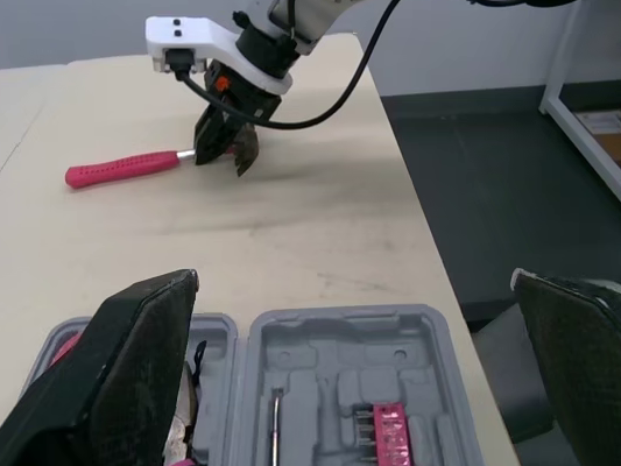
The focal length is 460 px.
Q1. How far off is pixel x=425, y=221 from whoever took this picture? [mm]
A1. 368 mm

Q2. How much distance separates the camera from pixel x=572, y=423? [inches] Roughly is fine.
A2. 3 in

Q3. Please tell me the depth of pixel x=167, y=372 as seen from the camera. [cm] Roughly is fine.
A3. 8 cm

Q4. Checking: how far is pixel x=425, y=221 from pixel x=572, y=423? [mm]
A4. 298 mm

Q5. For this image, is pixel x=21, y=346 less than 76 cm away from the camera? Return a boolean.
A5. true

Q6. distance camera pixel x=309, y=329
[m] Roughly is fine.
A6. 0.28 m

